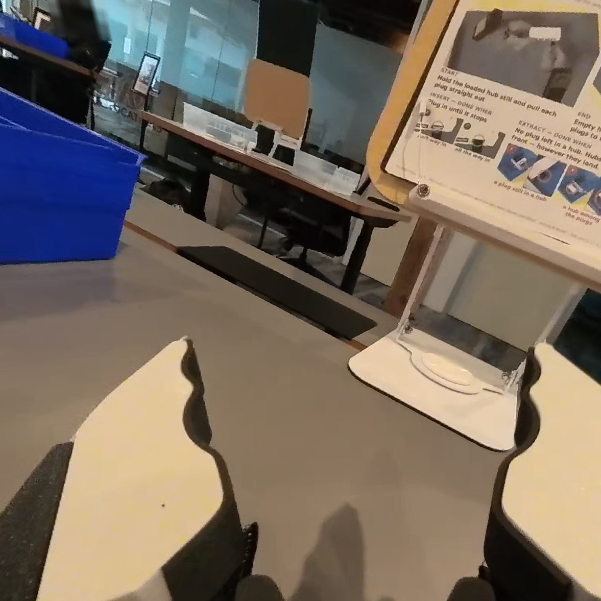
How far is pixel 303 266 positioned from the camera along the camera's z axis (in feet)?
9.388

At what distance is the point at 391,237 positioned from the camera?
396.5cm

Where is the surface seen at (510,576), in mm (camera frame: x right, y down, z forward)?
(36, 48, 59)

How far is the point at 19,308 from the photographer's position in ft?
1.040

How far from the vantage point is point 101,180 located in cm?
40.2

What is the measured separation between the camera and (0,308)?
30.8 centimetres

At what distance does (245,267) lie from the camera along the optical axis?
1.885 ft

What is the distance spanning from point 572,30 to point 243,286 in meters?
0.404

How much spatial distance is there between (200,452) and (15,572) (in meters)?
0.031

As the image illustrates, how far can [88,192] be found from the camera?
0.397 m

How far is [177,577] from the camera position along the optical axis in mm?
59

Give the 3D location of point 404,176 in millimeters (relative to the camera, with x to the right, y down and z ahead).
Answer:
(103, -113, 407)

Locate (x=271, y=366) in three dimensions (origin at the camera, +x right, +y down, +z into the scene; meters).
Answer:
(-0.021, 0.058, 0.339)

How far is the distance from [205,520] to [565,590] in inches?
2.24

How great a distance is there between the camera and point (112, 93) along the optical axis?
18.099 ft
